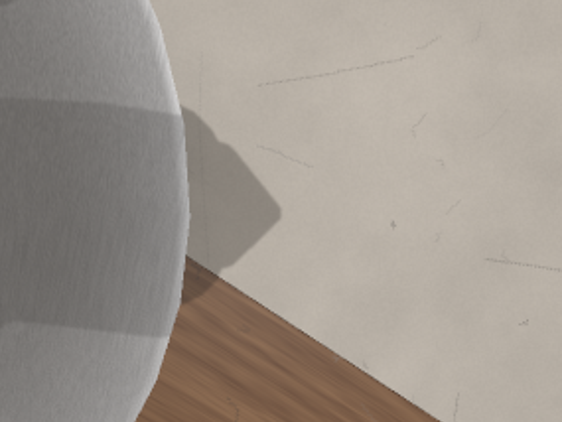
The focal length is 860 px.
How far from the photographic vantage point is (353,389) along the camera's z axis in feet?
0.826

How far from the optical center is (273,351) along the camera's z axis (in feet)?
0.815

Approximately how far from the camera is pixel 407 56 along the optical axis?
0.761ft

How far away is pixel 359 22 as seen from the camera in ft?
0.754

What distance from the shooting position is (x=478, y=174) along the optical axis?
0.786 feet

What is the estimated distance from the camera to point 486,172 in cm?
24.0
